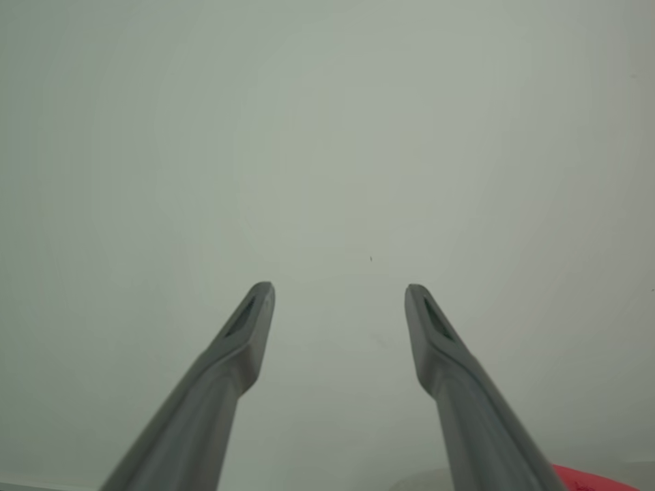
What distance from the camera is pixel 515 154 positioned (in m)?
0.579

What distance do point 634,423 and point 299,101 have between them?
893 millimetres

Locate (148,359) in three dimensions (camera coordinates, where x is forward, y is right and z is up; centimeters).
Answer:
(66.5, -35.9, -22.8)

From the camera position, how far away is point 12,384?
694 millimetres

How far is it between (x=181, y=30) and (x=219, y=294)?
0.473m

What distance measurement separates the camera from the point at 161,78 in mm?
626

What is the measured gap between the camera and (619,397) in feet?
1.914

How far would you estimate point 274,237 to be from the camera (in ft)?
2.066

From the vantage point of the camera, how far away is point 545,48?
56.2 centimetres

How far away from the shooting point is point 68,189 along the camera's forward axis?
25.93 inches

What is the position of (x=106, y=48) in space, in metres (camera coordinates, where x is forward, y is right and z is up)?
(0.628, -0.395, 0.354)

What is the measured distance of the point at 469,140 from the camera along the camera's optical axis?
0.586 meters

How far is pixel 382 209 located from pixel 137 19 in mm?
547

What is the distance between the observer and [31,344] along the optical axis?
0.685 m

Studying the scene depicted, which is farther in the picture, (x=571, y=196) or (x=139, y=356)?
(x=139, y=356)

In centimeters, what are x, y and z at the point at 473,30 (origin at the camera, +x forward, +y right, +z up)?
(57.3, 24.8, 36.5)

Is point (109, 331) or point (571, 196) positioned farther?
point (109, 331)

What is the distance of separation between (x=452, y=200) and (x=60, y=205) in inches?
29.19

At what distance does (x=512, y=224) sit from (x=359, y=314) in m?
0.323

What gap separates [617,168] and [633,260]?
0.560 feet
